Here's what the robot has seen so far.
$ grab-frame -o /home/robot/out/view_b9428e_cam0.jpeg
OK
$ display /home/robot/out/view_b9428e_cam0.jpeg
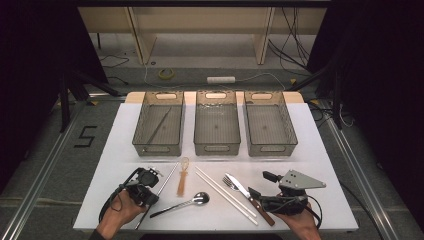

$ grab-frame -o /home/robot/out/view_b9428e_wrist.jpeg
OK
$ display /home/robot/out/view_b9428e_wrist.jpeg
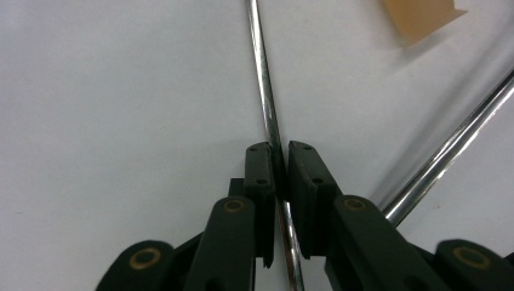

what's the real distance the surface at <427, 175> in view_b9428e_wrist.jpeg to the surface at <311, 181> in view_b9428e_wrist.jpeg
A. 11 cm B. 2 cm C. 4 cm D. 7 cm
D
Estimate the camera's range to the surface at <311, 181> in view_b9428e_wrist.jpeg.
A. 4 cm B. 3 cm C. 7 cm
C
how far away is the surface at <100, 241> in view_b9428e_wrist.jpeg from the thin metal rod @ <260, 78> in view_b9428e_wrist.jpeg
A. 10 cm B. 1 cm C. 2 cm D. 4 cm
A
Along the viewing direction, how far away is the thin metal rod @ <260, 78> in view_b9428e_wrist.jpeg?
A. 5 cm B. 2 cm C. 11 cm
C
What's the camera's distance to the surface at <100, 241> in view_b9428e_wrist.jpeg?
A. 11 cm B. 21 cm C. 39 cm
A
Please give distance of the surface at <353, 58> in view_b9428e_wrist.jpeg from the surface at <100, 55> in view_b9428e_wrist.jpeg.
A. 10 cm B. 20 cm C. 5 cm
A
